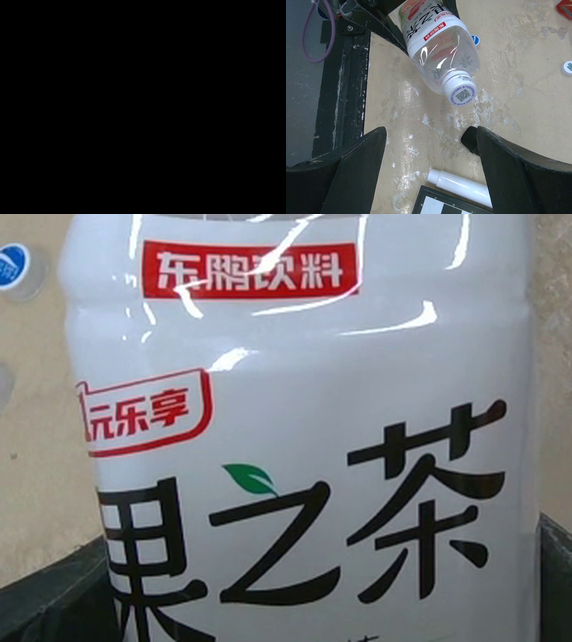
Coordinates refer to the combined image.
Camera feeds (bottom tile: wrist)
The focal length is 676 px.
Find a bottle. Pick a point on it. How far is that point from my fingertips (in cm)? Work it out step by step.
Where the fingertips would meet: pixel (343, 519), depth: about 14.8 cm
Bottle: pixel (320, 421), depth: about 8.6 cm
Ahead = object depth - fingertip depth = 8.6 - 14.8 = -6.2 cm
Right of the fingertips: about 0.0 cm
Down from the fingertips: about -2.3 cm
Distance = sqrt(ahead^2 + right^2 + down^2) = sqrt((-6.2)^2 + 0.0^2 + (-2.3)^2) = 6.6 cm
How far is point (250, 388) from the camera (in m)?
0.09
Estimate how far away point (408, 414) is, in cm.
8.7
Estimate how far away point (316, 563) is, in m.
0.09
